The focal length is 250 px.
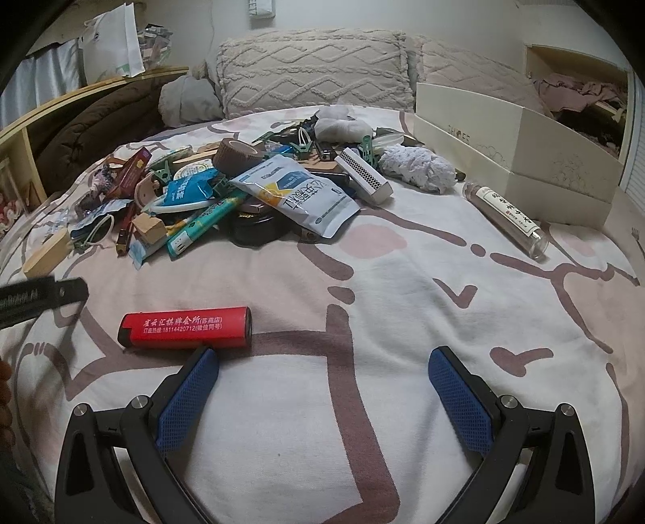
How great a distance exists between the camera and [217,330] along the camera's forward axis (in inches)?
3.93

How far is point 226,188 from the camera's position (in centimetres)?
17.4

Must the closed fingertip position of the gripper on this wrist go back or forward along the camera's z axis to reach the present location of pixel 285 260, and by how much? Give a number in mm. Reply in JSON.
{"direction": "forward", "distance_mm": 21}

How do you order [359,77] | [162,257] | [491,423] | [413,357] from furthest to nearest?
1. [359,77]
2. [162,257]
3. [413,357]
4. [491,423]

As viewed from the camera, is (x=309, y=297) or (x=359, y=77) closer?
(x=309, y=297)

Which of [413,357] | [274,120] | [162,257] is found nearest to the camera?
[413,357]

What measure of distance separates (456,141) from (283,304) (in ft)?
0.987

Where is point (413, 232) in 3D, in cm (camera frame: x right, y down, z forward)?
(6.2, -3.1, 16.5)

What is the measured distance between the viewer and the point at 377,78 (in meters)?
0.618

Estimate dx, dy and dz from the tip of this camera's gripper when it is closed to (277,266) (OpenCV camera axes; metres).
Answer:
(-0.029, -0.043, 0.016)

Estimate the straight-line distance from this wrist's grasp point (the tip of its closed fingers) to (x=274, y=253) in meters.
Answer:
0.068

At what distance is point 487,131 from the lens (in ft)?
0.615

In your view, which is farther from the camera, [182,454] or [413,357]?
[413,357]

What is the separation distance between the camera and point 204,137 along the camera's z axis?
440 mm

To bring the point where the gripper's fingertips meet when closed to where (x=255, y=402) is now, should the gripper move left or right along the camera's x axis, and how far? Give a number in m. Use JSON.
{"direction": "left", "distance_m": 0.027}

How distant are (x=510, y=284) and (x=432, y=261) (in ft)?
0.180

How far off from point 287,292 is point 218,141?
0.425 metres

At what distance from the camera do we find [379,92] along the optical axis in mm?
643

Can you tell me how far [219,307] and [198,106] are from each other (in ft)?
3.109

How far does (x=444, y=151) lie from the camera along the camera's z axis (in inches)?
11.57

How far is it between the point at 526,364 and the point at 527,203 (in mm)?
195

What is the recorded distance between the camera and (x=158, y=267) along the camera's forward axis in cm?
15.1

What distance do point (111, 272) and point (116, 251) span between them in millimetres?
32

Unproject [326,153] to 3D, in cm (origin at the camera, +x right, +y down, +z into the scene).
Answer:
(0.2, -13.4, 24.6)

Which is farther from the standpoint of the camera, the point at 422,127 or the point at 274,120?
the point at 274,120

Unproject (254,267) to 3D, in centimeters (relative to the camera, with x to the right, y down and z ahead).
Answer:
(-4.3, -0.6, 14.6)

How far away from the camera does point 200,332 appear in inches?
3.92
